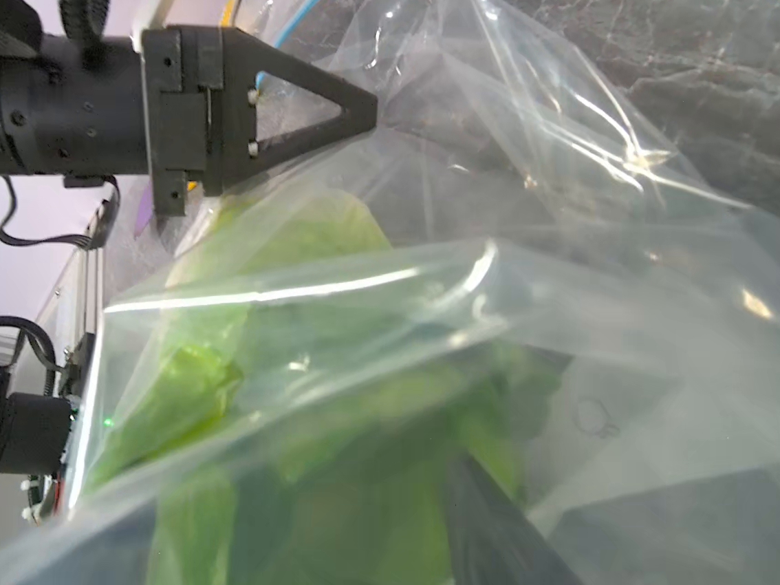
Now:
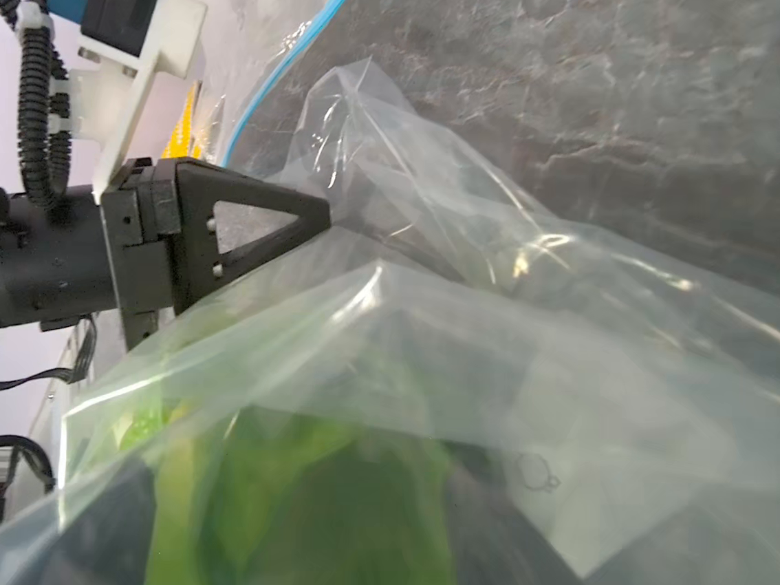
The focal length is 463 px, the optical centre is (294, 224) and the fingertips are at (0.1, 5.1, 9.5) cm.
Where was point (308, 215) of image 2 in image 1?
[354, 108]
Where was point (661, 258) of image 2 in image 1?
[753, 192]
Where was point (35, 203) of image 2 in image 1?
[70, 39]
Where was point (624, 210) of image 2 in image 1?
[716, 139]
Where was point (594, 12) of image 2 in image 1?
out of view
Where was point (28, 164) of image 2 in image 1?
out of view
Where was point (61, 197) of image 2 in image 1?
[97, 41]
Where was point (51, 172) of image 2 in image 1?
[90, 10]
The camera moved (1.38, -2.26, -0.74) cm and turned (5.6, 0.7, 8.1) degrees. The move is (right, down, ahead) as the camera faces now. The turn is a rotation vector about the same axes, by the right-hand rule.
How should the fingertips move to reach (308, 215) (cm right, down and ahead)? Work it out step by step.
Match in image 1: (354, 108)
Lens distortion: small, but non-square pixels can throw off triangulation
Depth ≈ 21.6 cm
Right of the camera = (x - centre x) · depth / focal length = (308 - 294) · 21.6 / 463 = 0.7 cm
Down from the camera = (y - centre y) · depth / focal length = (215 - 224) · 21.6 / 463 = -0.4 cm
From the fingertips = (right, down, depth) - fingertips = (0.7, -0.4, 21.6) - (0.1, 5.1, 9.5) = (0.6, -5.5, 12.1) cm
If I closed now, would that point be between the fingertips? no
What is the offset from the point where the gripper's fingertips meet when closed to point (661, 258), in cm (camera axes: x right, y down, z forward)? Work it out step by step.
Match in image 1: (753, 192)
Lens distortion: small
With the camera's turn undone = (753, 192) rotated by (-5.6, -0.7, -8.1) degrees = (732, 175)
Disparity in y = 175 - 258 = -83 px
Pixels from centre = 175 - 224 = -49 px
Depth = (focal length · move down - pixels from centre · move ahead) / disparity = (463 · (-2.26) - (-49) · (-0.74)) / (-83) = (-1046.38 - 36.26) / (-83) = -1082.64 / (-83) = 13.0 cm
Right of the camera = (x - centre x) · depth / focal length = (661 - 294) · 13.0 / 463 = 10.3 cm
Down from the camera = (y - centre y) · depth / focal length = (258 - 224) · 13.0 / 463 = 1.0 cm
From the fingertips = (right, down, depth) - fingertips = (10.3, 1.0, 13.0) - (0.1, 5.1, 9.5) = (10.2, -4.1, 3.5) cm
If I closed now, would that point be between the fingertips? no
